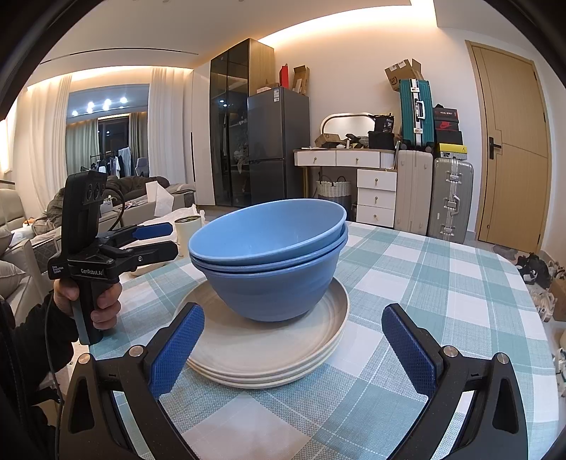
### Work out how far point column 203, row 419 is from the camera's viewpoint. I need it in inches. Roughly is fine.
6 inches

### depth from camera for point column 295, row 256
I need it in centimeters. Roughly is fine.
18 centimeters

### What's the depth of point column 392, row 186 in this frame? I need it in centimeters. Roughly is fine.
185 centimeters

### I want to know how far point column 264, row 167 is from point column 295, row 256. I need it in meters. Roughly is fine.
2.58 meters

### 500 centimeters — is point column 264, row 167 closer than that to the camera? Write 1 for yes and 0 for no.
1

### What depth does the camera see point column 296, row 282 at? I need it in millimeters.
193 millimeters

